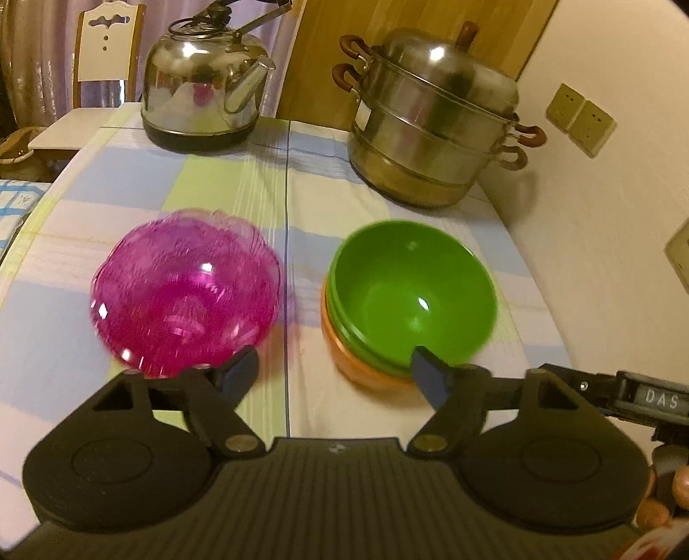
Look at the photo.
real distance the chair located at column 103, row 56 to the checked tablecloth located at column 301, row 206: 1411 mm.
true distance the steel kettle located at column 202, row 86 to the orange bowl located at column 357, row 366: 445 mm.
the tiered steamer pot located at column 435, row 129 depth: 428 mm.
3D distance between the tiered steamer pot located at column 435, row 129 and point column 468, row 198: 265 mm.
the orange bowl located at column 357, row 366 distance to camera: 250 mm.
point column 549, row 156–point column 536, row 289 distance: 272 mm.
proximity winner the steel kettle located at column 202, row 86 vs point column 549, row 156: The steel kettle located at column 202, row 86.
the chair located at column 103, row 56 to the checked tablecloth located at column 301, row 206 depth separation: 440 mm.
